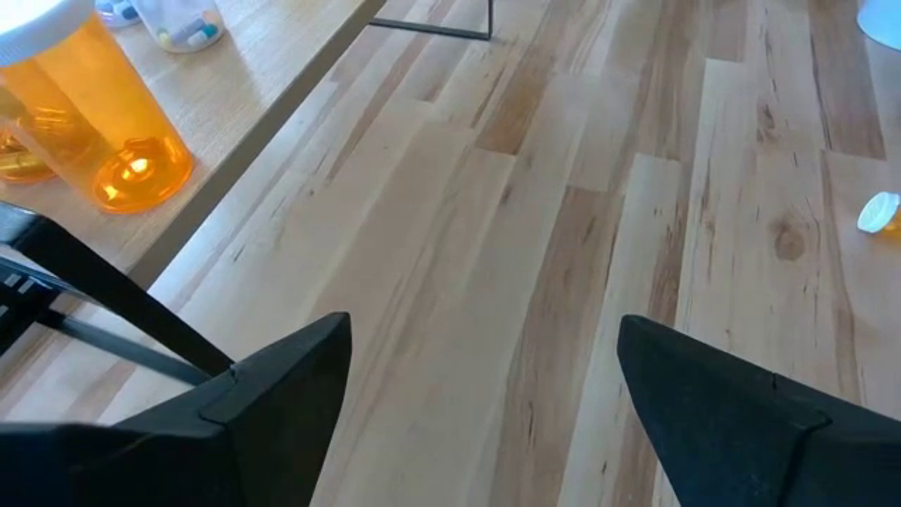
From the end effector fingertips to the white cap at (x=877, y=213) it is 335 millimetres.
